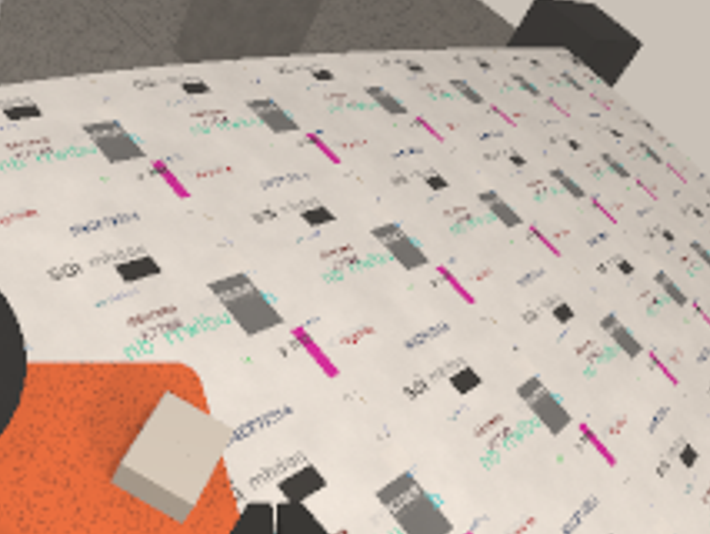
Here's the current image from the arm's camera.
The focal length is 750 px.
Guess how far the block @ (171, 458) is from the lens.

15 inches

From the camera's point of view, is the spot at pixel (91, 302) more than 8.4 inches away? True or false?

true

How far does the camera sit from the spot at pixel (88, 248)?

19 inches

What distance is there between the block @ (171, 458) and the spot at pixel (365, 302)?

9 inches

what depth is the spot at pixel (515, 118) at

39 inches

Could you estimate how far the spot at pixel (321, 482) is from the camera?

17 inches

